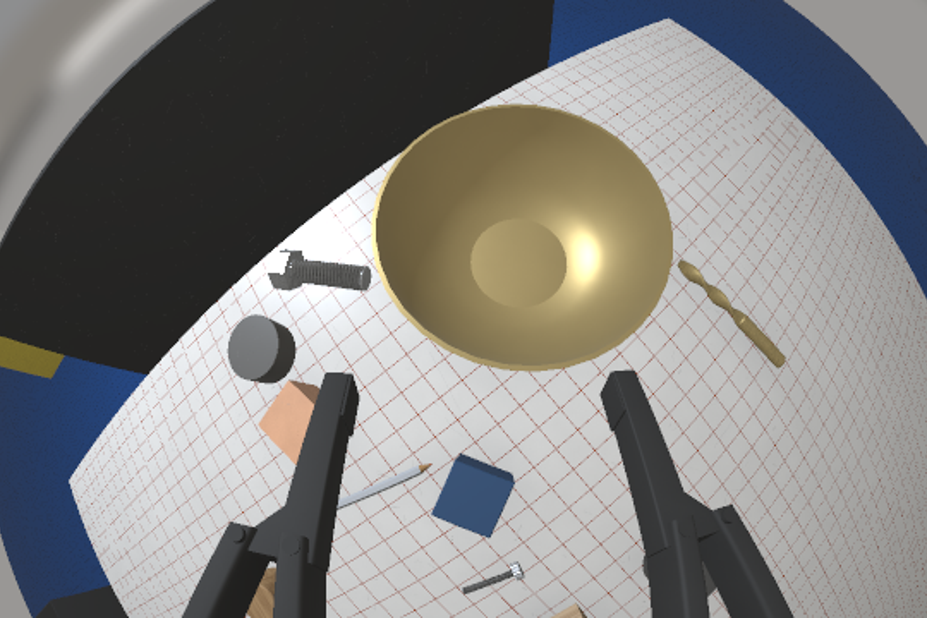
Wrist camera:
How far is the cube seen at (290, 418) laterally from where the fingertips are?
Probably 4.7 inches left.
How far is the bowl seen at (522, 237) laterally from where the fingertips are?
Probably 1.7 inches right.
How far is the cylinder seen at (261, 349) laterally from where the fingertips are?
Probably 6.2 inches left.
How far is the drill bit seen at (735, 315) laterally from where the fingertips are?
Probably 8.6 inches right.
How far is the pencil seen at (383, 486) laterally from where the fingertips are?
Probably 2.4 inches left.
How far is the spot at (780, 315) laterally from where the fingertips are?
Probably 11.2 inches right.
